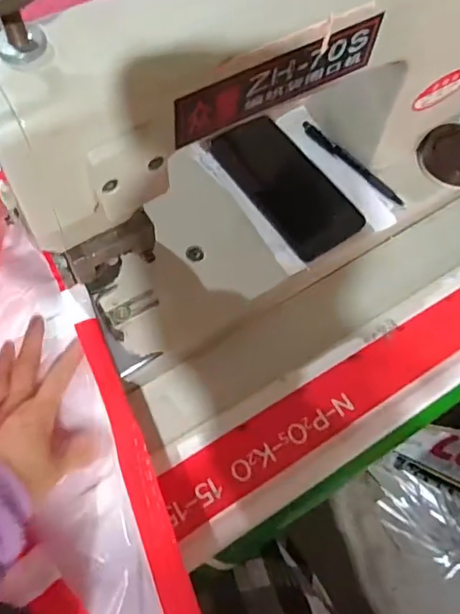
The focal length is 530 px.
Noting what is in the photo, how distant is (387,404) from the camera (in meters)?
0.510

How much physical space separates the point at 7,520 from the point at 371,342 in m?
0.348

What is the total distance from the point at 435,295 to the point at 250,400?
0.698 feet

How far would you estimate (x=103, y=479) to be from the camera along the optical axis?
0.416 metres

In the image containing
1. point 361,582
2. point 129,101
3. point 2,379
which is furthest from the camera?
point 361,582

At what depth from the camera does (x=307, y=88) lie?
376 millimetres

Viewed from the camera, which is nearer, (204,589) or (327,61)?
(327,61)

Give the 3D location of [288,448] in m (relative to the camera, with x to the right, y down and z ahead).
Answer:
(0.047, 0.121, 0.488)

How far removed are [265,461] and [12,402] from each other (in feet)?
0.720

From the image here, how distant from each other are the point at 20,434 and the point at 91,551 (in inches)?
3.79

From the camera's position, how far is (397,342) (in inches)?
20.94

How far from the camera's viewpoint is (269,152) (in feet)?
1.987

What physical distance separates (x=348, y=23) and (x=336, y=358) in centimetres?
29.2

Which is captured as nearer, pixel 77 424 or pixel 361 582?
pixel 77 424

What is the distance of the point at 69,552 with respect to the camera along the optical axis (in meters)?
0.388

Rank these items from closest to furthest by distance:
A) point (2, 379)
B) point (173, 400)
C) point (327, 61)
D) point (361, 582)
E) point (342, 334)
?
point (327, 61) < point (2, 379) < point (173, 400) < point (342, 334) < point (361, 582)

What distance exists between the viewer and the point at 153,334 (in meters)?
0.477

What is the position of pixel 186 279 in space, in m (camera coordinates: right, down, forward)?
(-0.043, -0.028, 0.489)

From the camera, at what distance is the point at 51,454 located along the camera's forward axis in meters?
0.386

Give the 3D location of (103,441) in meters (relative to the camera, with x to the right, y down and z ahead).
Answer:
(-0.104, 0.105, 0.431)

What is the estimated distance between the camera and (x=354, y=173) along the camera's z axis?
0.544 m

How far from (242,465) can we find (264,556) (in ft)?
0.478

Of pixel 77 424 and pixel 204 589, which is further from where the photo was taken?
pixel 204 589
